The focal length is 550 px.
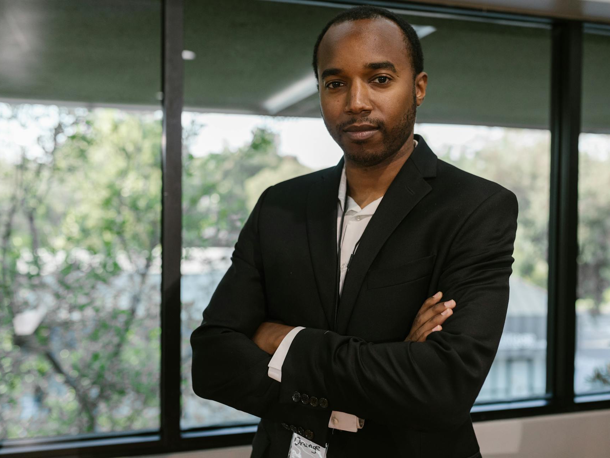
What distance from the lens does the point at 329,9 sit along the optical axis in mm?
2479

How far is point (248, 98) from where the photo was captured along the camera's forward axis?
2.39 metres

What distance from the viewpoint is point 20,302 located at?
86.3 inches

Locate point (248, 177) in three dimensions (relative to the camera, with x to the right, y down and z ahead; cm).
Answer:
(-25, -23, 241)

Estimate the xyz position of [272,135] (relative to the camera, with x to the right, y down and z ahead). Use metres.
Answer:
(-0.15, -0.41, 2.41)

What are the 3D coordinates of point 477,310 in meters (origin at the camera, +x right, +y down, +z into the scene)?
(0.39, 0.18, 1.22)

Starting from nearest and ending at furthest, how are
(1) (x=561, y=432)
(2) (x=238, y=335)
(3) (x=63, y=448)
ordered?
(2) (x=238, y=335)
(3) (x=63, y=448)
(1) (x=561, y=432)

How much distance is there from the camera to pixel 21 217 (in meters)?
2.20

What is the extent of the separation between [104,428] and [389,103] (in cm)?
181

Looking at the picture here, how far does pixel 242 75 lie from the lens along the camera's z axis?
7.88ft

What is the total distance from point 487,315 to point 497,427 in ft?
5.07

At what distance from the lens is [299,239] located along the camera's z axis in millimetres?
1481

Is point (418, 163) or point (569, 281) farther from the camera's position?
point (569, 281)

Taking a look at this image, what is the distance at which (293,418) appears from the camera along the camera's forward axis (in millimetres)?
1314

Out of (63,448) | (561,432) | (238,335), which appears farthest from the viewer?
(561,432)

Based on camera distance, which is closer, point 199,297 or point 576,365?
point 199,297

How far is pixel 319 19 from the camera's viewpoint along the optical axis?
8.15ft

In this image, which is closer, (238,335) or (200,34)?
(238,335)

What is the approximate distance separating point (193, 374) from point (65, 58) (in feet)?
4.98

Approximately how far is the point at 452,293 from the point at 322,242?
362mm

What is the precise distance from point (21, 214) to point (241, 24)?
1.22 m

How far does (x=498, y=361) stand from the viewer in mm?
2730

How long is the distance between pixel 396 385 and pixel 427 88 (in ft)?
5.85
